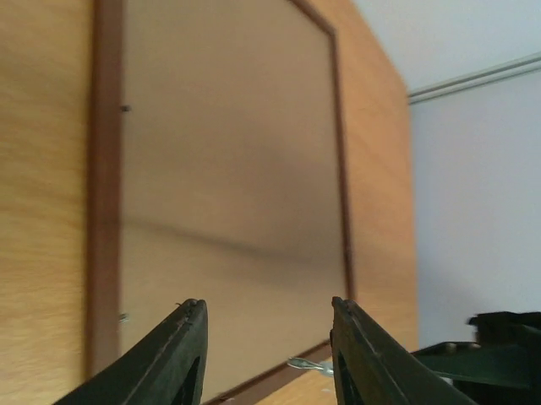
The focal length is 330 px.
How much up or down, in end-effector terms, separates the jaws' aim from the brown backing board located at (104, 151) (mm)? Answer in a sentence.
In the gripper's frame, the brown backing board located at (104, 151) sits relative to its pointing line, up or down, at 9 millimetres up.

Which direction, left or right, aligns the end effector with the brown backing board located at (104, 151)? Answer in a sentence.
In the photo, the brown backing board located at (104, 151) is found to the left of the gripper.

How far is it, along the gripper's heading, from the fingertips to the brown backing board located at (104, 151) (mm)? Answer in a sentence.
The brown backing board located at (104, 151) lies ahead of the gripper tips, along the gripper axis, by 126 millimetres.

